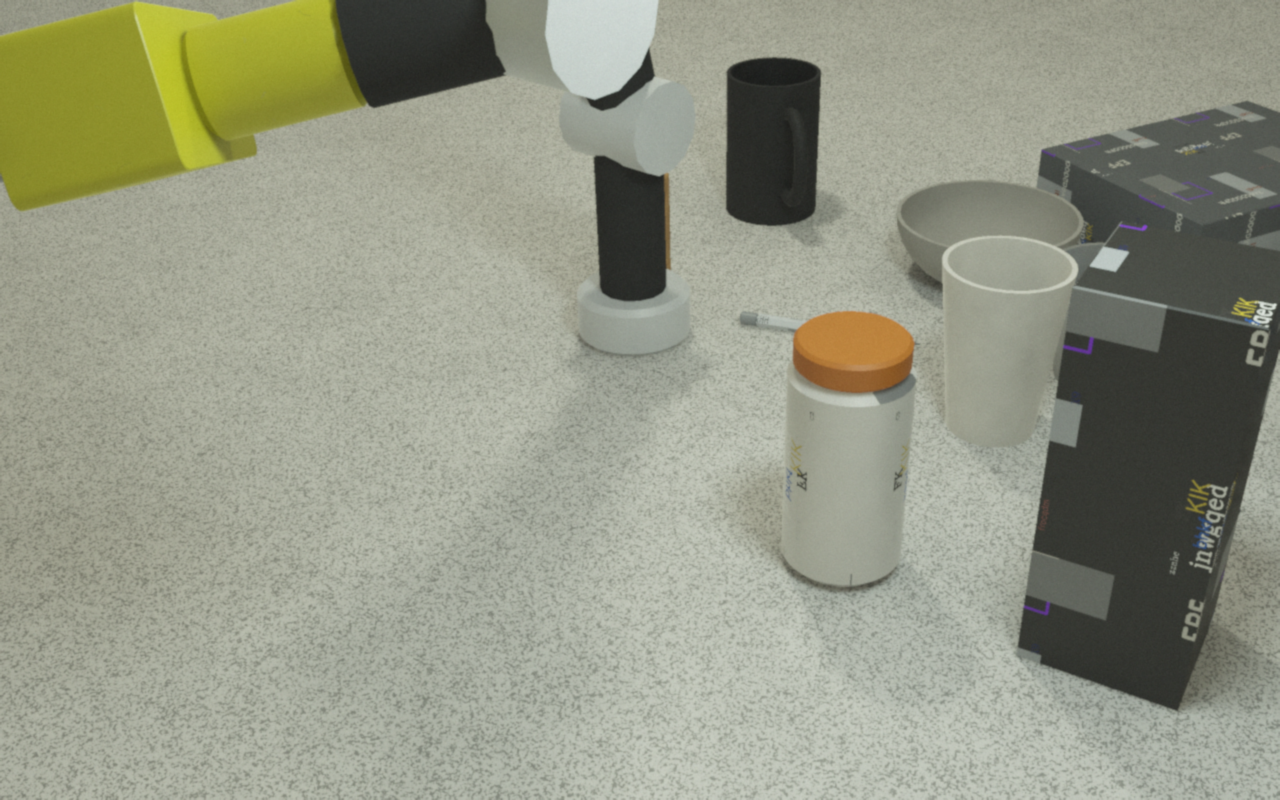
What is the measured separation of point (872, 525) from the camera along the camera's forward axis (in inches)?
26.53

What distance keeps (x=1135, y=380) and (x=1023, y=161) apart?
2.207ft

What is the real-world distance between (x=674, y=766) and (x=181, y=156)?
0.327 meters

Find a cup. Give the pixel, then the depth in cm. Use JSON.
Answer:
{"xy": [1001, 334], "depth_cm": 75.7}

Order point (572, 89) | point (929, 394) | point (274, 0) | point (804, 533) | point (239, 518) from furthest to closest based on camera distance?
point (274, 0), point (929, 394), point (239, 518), point (804, 533), point (572, 89)

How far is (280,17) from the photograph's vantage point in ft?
1.589

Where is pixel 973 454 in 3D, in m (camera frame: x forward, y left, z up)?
(0.799, -0.196, -0.032)

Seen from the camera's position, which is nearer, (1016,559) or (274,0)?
(1016,559)

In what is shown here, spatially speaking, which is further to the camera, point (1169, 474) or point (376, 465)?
point (376, 465)

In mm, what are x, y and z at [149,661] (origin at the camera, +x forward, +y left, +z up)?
(666, 240, -128)

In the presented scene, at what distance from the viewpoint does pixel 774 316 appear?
3.067 ft

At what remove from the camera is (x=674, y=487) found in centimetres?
77.9

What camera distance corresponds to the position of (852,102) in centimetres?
132.3

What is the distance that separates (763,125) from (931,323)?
216mm

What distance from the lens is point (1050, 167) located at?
1034 mm

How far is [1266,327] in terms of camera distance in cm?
51.5

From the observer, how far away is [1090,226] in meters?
1.011

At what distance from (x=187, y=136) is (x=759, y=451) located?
0.425 m
